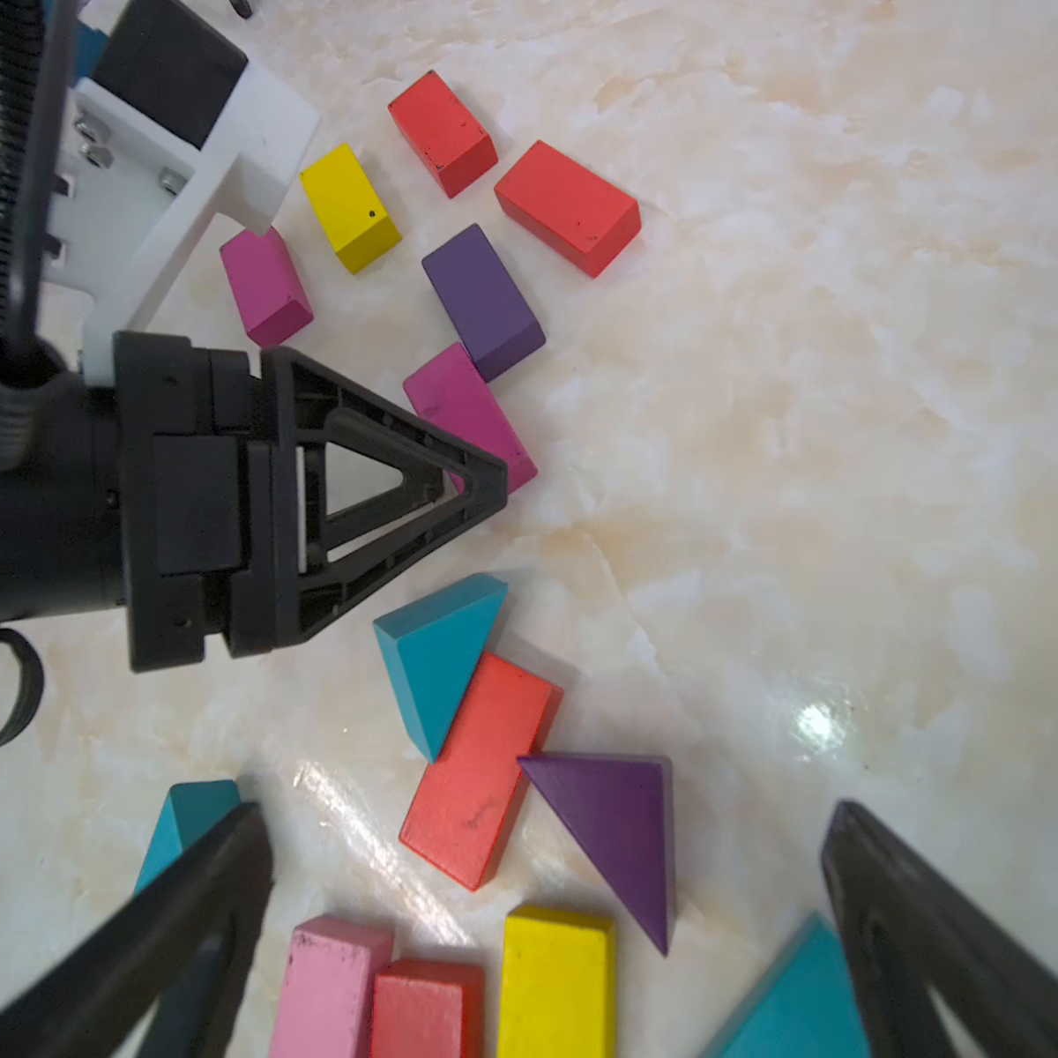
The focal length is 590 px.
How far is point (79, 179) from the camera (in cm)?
13.5
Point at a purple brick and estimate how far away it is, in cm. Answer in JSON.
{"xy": [496, 324], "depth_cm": 23.4}
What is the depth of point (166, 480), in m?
0.123
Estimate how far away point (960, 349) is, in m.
0.198
